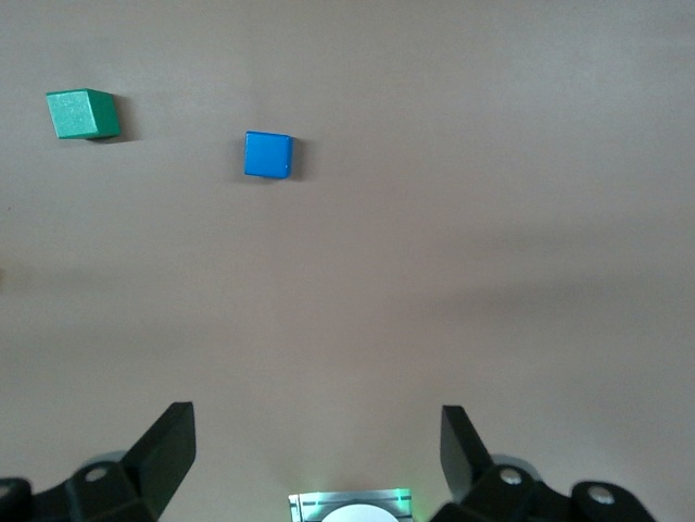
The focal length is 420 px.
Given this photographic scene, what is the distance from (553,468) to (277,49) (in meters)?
0.72

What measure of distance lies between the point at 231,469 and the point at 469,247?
1.612 ft

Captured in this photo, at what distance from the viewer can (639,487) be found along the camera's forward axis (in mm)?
665

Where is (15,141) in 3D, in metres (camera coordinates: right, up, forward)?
(-0.419, 0.151, 0.521)

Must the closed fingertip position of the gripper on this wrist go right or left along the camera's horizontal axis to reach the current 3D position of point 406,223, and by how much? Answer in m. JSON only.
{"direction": "right", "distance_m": 0.085}

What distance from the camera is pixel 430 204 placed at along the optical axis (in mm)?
546

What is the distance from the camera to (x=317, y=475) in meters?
0.65

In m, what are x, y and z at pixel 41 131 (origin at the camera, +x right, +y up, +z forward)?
(-0.384, 0.164, 0.518)

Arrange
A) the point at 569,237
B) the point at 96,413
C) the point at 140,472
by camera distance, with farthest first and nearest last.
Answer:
1. the point at 96,413
2. the point at 569,237
3. the point at 140,472

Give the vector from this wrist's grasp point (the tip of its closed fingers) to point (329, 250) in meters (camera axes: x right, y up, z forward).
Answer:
(-0.017, 0.076, 0.397)

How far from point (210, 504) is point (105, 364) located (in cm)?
27.8

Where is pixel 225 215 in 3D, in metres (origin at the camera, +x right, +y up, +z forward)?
(-0.163, 0.061, 0.547)

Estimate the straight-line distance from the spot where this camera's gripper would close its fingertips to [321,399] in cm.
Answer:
47.7

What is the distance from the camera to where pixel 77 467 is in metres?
0.65

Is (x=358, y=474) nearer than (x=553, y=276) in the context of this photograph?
No

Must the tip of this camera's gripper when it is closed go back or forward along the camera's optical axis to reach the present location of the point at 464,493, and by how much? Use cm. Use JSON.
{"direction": "back", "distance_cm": 4.7}

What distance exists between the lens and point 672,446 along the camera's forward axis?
2.115 ft

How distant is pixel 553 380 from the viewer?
24.13 inches

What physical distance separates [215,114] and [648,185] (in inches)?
22.06

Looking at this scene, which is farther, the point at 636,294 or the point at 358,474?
the point at 358,474

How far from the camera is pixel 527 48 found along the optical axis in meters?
0.50

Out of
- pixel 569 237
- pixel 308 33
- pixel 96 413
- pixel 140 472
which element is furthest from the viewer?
pixel 96 413

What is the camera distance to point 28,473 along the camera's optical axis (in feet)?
2.12

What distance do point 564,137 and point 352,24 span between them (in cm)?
29.5

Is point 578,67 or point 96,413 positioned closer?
point 578,67

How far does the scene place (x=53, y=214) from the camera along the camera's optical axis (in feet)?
1.79

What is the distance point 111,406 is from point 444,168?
58.5 centimetres
